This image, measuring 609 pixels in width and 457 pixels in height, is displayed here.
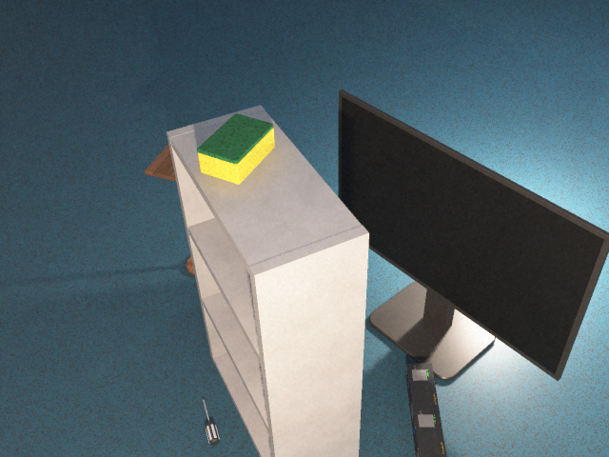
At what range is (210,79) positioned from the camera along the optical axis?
7.127 ft

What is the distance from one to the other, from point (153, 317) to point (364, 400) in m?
0.48

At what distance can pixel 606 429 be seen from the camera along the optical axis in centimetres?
121.9

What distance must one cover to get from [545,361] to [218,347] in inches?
23.78

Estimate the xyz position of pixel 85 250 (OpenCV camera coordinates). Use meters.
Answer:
(-0.517, 0.053, 1.603)

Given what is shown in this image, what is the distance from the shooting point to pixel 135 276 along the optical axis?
1536 millimetres

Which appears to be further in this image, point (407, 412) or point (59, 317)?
point (59, 317)

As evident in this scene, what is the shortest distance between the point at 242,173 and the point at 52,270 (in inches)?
33.11

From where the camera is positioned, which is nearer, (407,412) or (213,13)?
(407,412)

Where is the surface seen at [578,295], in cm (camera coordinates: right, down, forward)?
(41.9, 10.3, 104.1)

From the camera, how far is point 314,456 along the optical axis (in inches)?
43.65

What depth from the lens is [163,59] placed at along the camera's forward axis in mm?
2279

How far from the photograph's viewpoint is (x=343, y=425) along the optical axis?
1.09 meters

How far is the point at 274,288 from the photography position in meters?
0.81

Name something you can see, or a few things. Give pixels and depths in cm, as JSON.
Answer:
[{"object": "sponge", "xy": [236, 149], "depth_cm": 89.4}]

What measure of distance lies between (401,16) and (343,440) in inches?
69.65

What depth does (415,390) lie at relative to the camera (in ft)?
4.09

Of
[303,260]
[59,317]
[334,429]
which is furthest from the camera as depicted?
[59,317]
